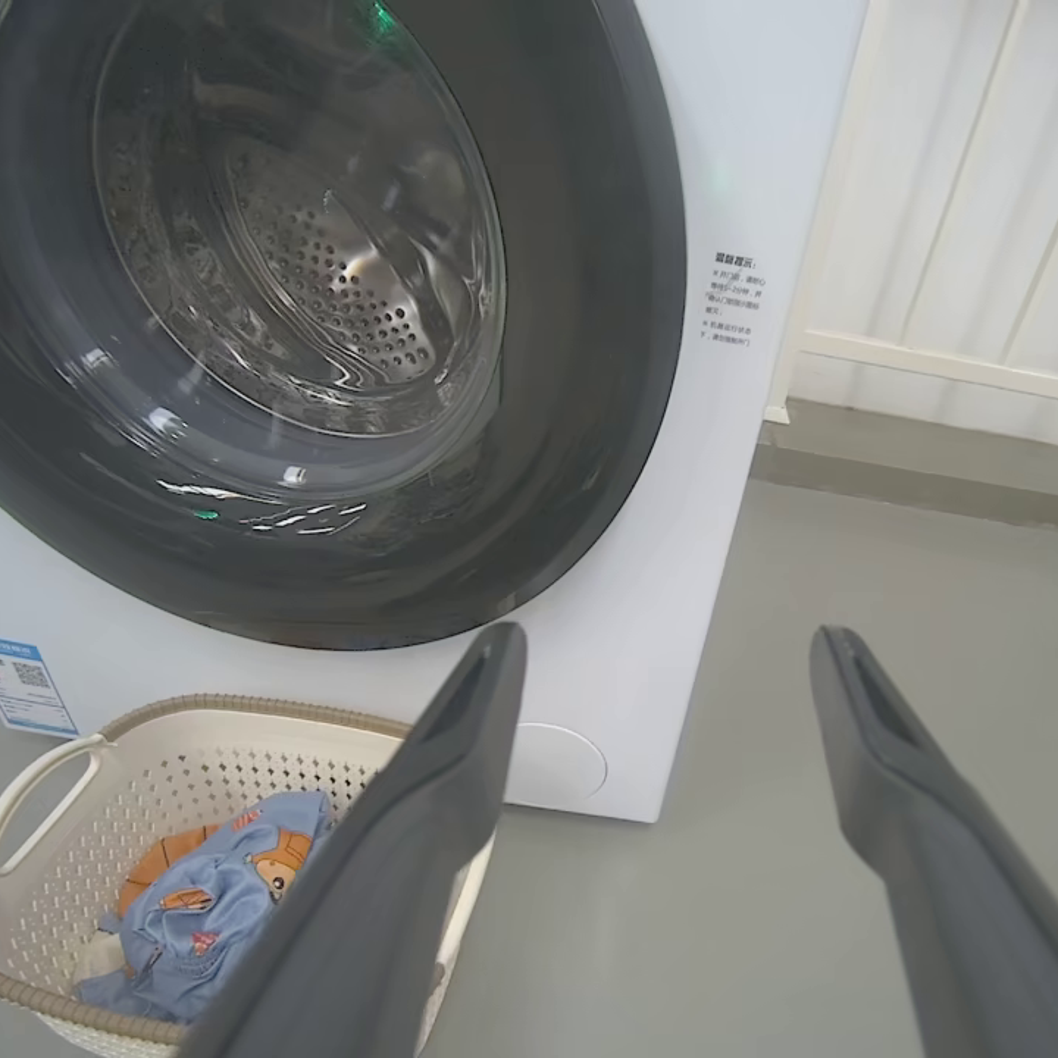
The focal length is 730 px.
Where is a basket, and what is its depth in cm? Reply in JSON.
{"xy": [207, 751], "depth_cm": 54.4}
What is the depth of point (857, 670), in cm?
9.2
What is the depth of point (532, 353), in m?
0.372
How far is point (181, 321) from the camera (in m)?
0.482
